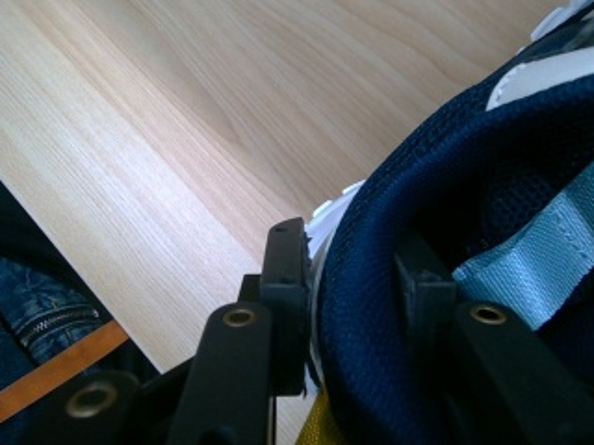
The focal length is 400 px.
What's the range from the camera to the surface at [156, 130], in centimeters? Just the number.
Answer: 24
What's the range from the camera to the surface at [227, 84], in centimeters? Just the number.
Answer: 24
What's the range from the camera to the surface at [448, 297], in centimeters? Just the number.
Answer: 7
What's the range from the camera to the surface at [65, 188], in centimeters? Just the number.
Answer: 25
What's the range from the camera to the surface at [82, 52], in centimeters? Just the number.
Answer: 26
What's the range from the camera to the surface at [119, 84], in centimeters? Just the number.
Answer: 25
